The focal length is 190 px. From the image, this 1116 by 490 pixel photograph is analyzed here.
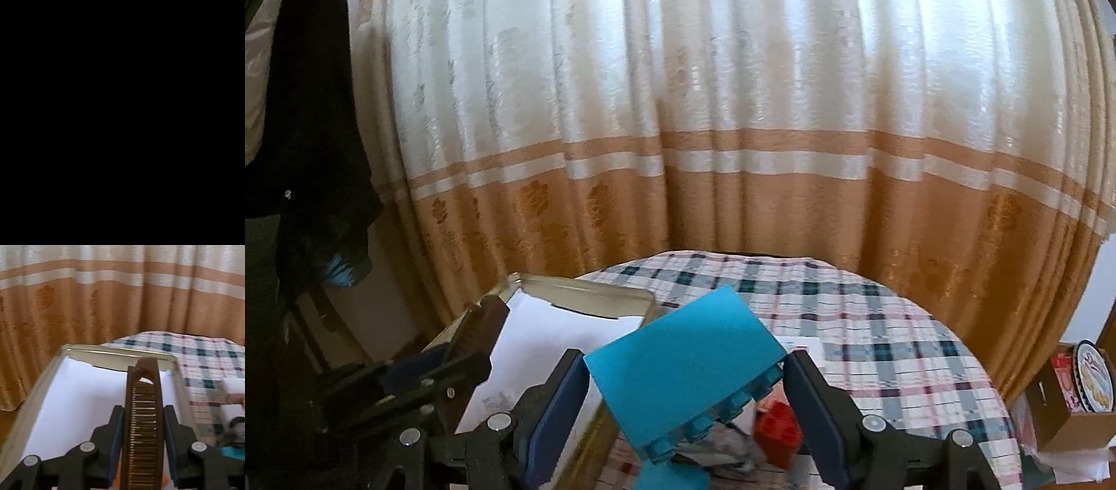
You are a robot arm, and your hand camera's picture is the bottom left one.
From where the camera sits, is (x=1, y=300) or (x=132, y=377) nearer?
(x=132, y=377)

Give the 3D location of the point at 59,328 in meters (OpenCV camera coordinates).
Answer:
(-0.226, -0.138, 0.640)

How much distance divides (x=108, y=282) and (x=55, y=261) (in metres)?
0.193

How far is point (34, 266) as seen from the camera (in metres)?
0.468

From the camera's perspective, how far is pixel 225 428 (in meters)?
0.230

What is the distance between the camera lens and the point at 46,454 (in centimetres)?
19.2

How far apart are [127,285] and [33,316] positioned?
318mm

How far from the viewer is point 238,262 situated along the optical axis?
36.3cm

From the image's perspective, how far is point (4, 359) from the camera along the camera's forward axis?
774 millimetres

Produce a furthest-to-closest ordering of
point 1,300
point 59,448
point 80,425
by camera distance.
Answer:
point 1,300 → point 80,425 → point 59,448

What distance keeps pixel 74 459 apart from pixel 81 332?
511 millimetres

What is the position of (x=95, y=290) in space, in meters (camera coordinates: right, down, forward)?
(-0.079, -0.212, 0.491)

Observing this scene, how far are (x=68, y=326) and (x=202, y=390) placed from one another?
20.39 inches

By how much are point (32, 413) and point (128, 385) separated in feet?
0.517

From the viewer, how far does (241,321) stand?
43.0cm

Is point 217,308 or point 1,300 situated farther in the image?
point 1,300

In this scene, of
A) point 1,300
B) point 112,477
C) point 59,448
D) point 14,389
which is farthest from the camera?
point 14,389

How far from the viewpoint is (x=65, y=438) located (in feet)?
0.708

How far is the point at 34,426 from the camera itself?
8.66 inches

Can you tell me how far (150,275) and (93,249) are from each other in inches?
6.69

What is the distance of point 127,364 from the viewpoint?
0.328 metres

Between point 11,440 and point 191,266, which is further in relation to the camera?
point 191,266

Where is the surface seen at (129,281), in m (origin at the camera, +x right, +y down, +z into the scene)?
(0.014, -0.230, 0.468)
